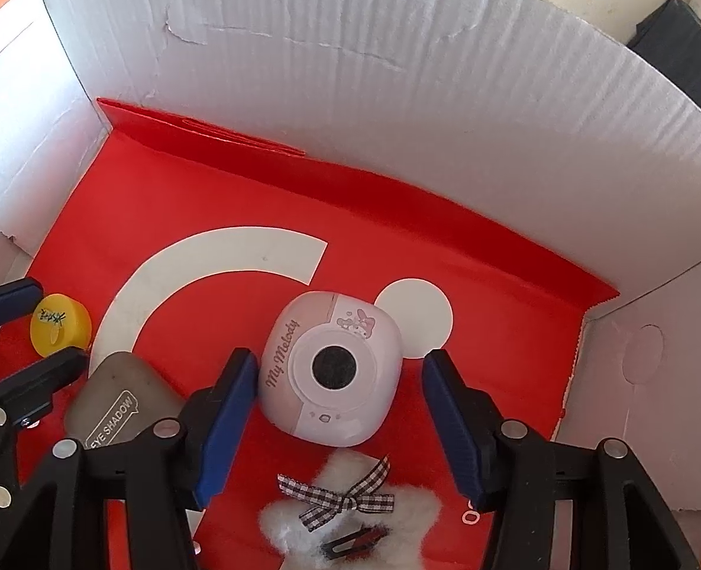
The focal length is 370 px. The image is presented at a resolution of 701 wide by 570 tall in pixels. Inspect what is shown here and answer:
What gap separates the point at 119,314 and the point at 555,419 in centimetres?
18.6

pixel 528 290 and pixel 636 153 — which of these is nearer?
pixel 636 153

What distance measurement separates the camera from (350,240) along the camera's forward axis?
14.1cm

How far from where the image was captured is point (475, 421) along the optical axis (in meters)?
0.08

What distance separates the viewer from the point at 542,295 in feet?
0.47

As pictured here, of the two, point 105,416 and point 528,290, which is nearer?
point 105,416

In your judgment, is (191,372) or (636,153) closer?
(636,153)

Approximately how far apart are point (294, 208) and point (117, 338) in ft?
0.30

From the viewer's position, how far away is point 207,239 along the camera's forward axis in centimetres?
13.8

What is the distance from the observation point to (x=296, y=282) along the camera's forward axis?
136 mm

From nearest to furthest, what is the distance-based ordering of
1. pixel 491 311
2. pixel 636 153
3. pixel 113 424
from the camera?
1. pixel 636 153
2. pixel 113 424
3. pixel 491 311

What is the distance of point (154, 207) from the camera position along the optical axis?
13.9cm

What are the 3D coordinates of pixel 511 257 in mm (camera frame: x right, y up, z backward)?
(64, 11, -135)

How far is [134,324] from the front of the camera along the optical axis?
0.418 feet

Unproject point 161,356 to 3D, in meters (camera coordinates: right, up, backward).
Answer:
(-0.072, -0.028, -0.125)

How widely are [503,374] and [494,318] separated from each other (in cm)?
2.3

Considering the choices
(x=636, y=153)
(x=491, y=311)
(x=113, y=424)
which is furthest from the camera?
(x=491, y=311)

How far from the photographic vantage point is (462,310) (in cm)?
13.8

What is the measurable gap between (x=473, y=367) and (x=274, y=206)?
10.1 centimetres

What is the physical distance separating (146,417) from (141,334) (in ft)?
0.12

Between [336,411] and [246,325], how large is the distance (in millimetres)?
48

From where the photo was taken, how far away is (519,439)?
0.07m

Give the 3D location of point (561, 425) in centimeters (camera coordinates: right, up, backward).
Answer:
(9.0, -6.0, -12.8)
